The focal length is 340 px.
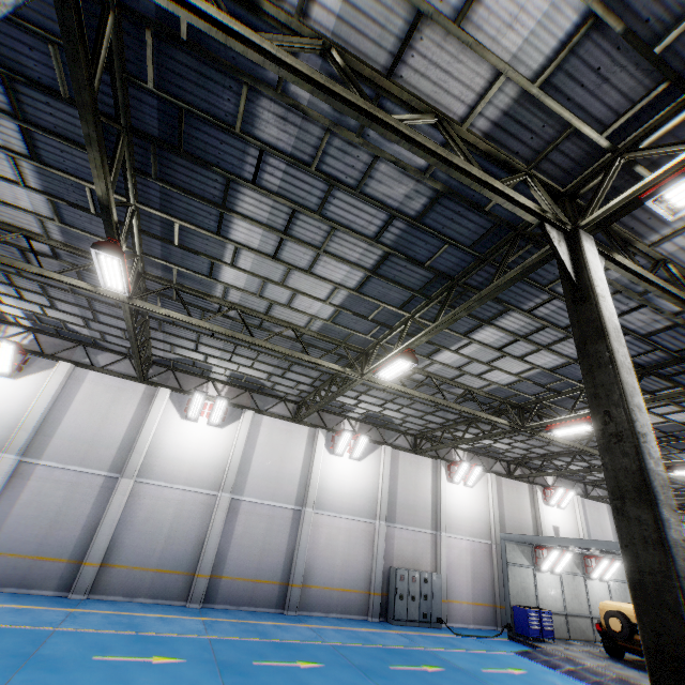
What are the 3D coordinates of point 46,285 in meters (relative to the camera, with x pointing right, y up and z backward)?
(-9.94, 1.92, -11.51)

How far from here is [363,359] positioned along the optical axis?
12242 mm

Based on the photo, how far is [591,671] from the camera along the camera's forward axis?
501 inches

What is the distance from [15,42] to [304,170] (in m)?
4.77

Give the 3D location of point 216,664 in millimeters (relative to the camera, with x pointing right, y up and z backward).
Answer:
(-3156, -8070, -8594)

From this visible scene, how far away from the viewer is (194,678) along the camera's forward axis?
7.69 meters

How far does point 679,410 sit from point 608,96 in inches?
545

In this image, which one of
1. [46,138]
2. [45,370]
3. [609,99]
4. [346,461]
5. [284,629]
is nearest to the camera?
[609,99]

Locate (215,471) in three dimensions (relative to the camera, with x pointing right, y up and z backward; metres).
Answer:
(-5.80, -5.90, -15.66)

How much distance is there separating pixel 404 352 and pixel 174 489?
470 inches

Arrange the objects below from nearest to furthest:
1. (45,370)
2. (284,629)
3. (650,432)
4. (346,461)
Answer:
(650,432), (284,629), (45,370), (346,461)

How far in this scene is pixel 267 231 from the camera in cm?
811

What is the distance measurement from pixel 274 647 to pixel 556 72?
15095 millimetres

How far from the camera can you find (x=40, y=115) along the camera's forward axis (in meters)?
6.36

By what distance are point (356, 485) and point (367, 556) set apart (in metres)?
3.27

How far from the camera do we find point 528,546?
1891cm

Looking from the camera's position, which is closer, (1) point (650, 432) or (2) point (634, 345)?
(1) point (650, 432)

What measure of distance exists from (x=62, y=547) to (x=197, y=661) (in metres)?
7.80

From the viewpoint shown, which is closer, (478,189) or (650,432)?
(650,432)

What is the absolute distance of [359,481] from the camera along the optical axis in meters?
18.3

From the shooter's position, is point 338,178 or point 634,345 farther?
point 634,345

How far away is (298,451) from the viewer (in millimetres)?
17594

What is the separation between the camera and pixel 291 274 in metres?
9.36
